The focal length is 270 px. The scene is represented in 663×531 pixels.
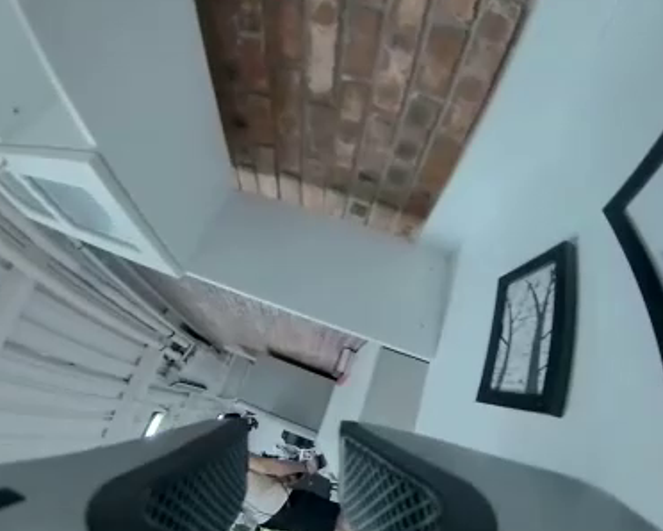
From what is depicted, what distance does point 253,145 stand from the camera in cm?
55.7

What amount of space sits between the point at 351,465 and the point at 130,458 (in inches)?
3.00

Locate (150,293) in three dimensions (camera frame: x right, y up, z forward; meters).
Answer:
(-1.599, -0.220, 2.069)

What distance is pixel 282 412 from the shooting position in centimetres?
207.2

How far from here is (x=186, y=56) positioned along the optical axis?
30.8 cm

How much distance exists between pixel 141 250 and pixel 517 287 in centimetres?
55.5

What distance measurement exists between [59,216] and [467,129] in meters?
0.801

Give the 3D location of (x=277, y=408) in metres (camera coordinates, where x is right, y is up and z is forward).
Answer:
(-0.452, -1.236, 2.090)

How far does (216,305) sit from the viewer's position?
1776mm

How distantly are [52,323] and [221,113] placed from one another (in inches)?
82.48

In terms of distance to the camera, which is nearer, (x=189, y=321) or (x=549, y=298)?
(x=549, y=298)

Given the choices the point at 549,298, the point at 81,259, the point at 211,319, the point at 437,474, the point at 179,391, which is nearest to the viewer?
the point at 437,474

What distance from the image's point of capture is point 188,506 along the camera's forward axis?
0.175 feet

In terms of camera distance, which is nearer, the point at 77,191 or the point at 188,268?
the point at 77,191

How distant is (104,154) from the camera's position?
24.0 centimetres

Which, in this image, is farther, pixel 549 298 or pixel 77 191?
pixel 77 191

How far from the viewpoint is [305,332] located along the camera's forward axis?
5.126ft

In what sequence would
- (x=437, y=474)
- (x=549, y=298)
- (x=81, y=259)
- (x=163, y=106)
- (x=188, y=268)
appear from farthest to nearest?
(x=81, y=259)
(x=188, y=268)
(x=163, y=106)
(x=549, y=298)
(x=437, y=474)

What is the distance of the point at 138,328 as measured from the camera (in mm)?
1951

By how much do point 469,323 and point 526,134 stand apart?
264 mm

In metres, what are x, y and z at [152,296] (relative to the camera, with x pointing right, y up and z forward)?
(-1.610, -0.256, 2.106)

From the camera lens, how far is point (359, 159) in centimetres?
52.3

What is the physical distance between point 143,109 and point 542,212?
19.31 inches
